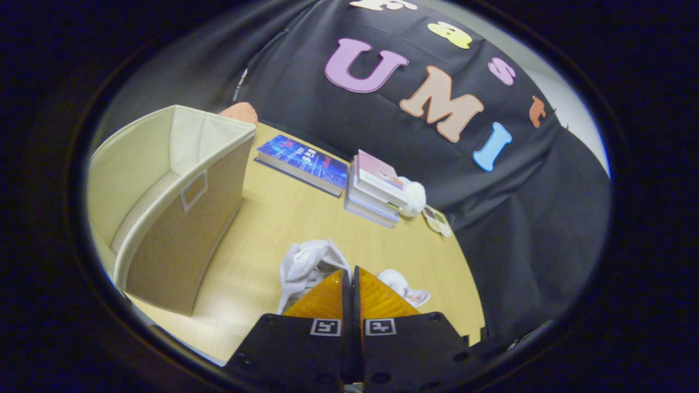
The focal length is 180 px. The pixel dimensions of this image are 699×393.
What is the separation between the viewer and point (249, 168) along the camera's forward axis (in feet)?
1.26

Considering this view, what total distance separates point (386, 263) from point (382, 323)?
1.064 feet

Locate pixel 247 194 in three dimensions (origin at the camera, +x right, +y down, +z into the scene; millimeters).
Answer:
(-219, -22, 328)

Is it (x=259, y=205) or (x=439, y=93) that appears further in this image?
(x=439, y=93)

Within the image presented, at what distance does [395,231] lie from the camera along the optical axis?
490 millimetres

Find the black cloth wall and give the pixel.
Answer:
[519,207]

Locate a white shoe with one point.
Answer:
(306, 265)

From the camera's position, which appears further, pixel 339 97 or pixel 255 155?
pixel 339 97

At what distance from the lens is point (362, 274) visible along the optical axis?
0.443 feet

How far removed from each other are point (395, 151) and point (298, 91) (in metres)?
0.54

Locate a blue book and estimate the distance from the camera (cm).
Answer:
[303,161], 46.1 cm

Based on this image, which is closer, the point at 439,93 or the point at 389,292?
the point at 389,292

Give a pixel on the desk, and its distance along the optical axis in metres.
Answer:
(284, 218), 0.332 metres

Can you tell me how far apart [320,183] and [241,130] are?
27.5cm

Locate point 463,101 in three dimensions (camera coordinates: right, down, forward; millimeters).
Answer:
(514, -543, 575)

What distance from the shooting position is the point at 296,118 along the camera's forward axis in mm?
687

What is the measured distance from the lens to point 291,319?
0.214 ft

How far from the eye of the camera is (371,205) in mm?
469

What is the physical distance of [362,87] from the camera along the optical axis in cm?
59.3

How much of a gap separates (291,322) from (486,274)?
42.82 inches

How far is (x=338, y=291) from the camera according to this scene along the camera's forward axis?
10.7 centimetres
